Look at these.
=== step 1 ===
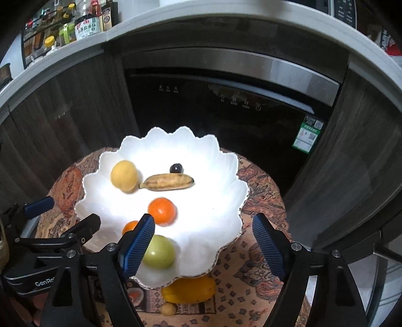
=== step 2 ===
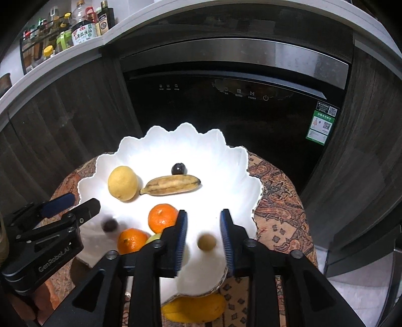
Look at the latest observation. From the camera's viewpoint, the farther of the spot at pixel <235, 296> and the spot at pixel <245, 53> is the spot at pixel <245, 53>.
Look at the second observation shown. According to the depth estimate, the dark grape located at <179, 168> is 0.258 m from the camera.
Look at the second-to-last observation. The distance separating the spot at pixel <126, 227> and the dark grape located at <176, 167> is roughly 0.143 m.
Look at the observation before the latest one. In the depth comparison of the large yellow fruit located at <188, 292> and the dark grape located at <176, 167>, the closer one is the large yellow fruit.
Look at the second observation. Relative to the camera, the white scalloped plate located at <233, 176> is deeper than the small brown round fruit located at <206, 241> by 0.032 m.
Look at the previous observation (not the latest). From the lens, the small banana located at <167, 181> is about 0.268 m away.
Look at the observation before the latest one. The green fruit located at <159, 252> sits 0.176 m from the camera.
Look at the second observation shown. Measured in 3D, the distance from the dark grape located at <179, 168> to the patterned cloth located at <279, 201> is 0.175 m.
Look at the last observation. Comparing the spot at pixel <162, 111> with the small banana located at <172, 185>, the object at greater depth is the spot at pixel <162, 111>.
